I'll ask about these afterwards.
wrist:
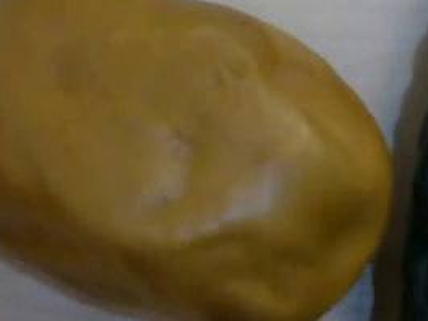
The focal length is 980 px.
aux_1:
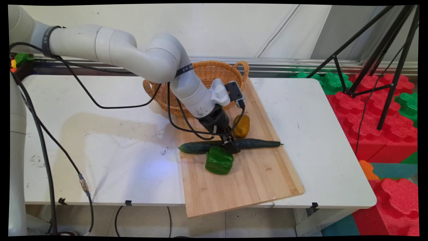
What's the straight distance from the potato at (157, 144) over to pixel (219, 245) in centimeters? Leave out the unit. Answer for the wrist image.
2
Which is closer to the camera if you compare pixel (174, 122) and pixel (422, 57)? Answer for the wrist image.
pixel (174, 122)
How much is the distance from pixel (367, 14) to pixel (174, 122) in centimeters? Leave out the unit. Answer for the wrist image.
8
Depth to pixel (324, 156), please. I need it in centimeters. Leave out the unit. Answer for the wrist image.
17
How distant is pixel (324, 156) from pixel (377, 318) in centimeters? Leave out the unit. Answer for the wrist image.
6
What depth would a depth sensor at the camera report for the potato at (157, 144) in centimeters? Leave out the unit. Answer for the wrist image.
17
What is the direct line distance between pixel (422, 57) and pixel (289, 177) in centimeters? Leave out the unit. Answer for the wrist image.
8
